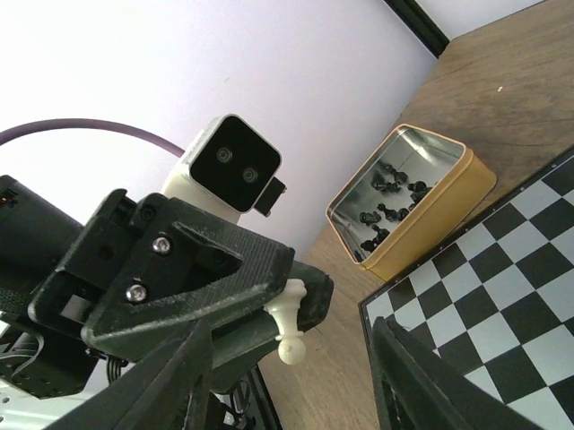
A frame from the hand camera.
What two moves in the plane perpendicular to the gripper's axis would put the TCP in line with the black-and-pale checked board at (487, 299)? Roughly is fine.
17 centimeters right / 12 centimeters down
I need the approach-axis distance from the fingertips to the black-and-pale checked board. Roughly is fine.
17 centimeters
